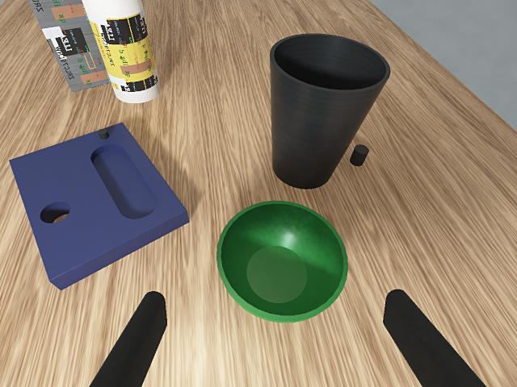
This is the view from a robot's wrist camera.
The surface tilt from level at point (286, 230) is 53°.
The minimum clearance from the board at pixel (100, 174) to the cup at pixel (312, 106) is 0.092 meters.
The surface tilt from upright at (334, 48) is 7°.
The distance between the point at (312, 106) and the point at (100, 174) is 0.191 meters.
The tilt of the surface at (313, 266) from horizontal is 43°.
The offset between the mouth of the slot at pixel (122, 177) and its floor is 0.007 meters.
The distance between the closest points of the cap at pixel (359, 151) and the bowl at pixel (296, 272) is 0.106 meters.
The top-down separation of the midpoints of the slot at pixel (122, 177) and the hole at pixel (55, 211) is 0.054 meters.
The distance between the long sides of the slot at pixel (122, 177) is 0.029 meters.
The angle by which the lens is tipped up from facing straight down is 39°.
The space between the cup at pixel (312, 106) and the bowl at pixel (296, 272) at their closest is 0.042 meters.
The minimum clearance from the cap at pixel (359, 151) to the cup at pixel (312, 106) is 0.020 meters.
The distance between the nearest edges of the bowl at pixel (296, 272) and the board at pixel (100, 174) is 0.043 meters.
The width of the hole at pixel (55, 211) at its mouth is 0.021 meters.
